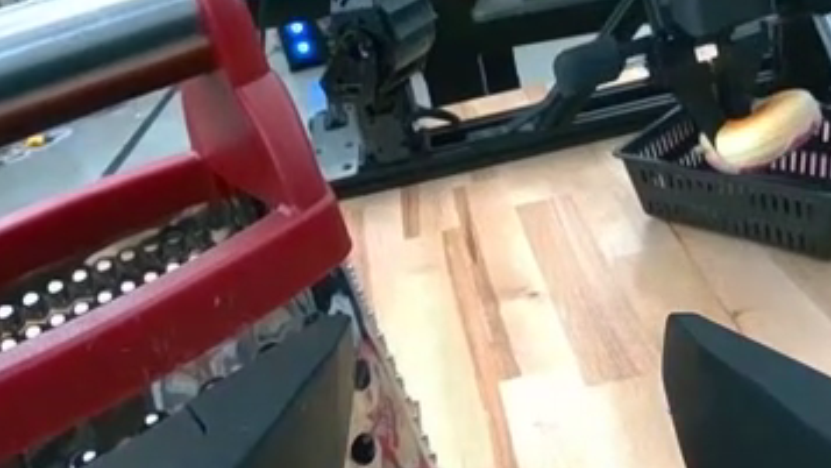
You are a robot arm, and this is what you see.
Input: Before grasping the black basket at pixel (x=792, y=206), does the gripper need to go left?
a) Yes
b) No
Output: b
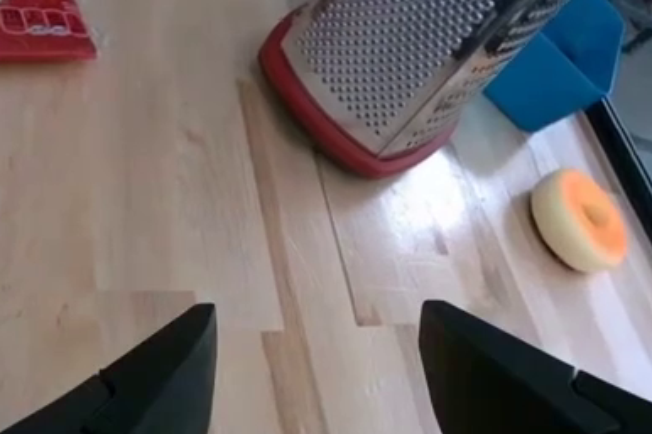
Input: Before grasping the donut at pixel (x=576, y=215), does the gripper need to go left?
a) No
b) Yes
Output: a
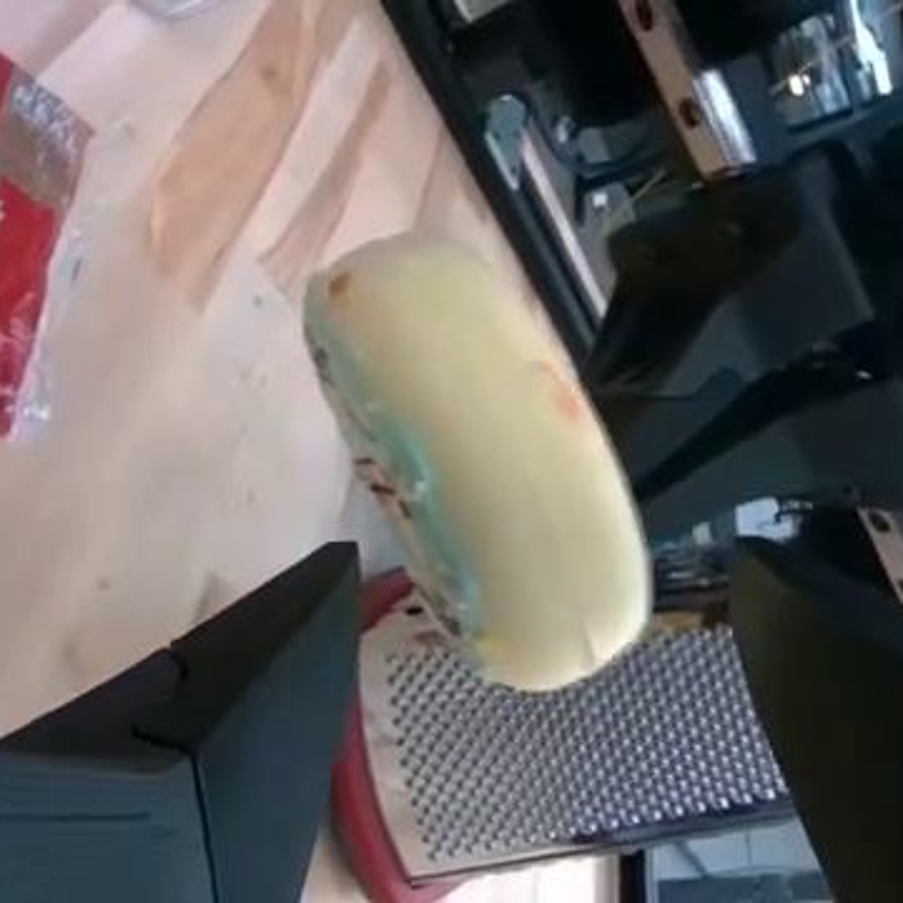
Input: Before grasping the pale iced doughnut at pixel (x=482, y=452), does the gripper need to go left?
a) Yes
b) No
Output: a
